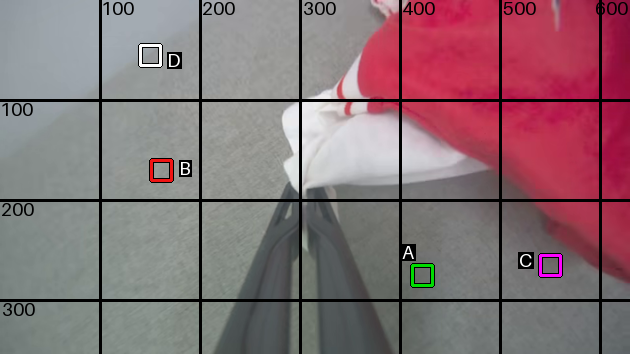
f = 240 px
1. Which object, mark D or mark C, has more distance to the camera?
mark D
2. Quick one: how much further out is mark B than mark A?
Around 4.6 centimetres, I think.
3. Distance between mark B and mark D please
My estimate is 13.5 centimetres.
